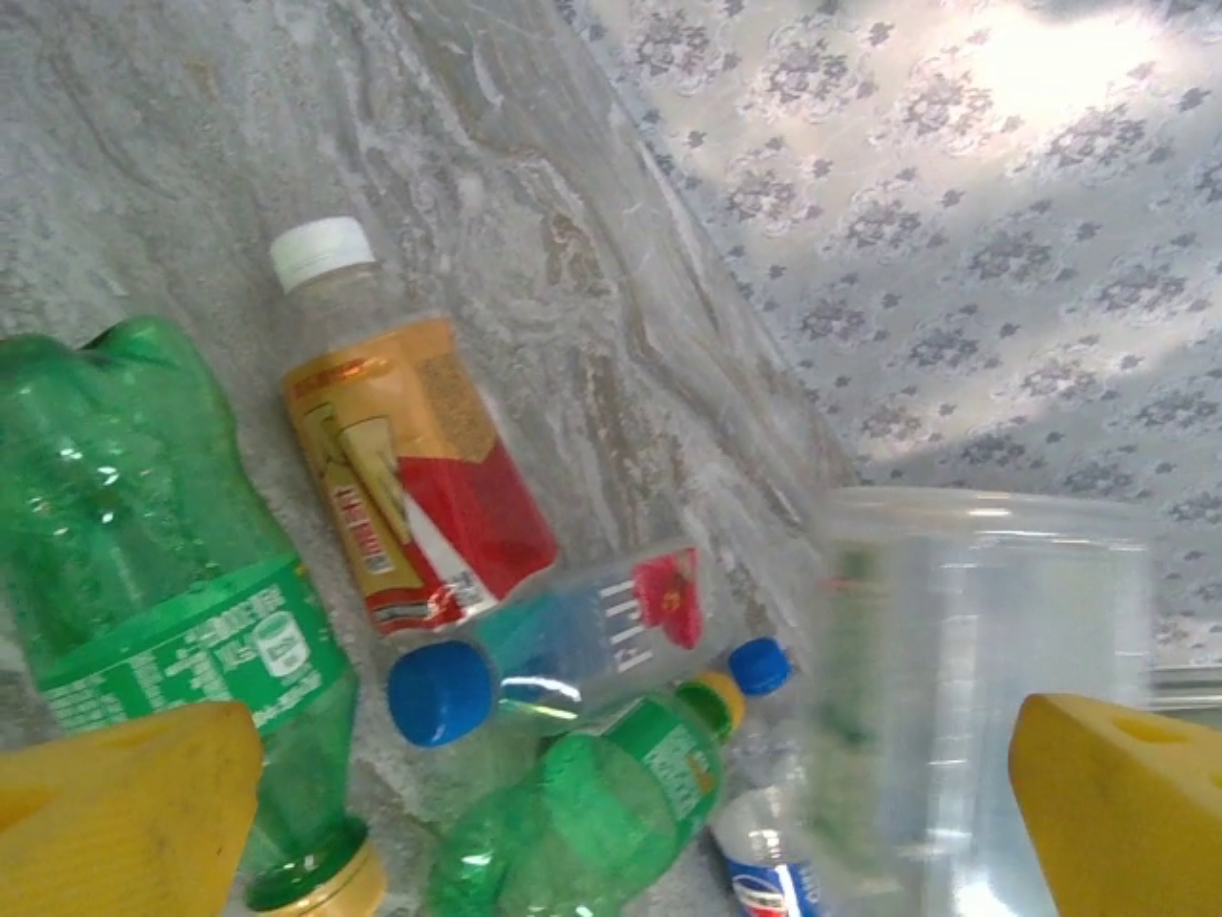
To pick up the blue cap @ (440, 688), how wide is it across, in cm? Format: JSON
=> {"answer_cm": 3.3}
The blue cap @ (440, 688) — depth, in cm? Format: JSON
=> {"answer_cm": 22.5}
What is the depth value of the green bottle @ (163, 593), in cm? Format: JSON
=> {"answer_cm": 16.2}
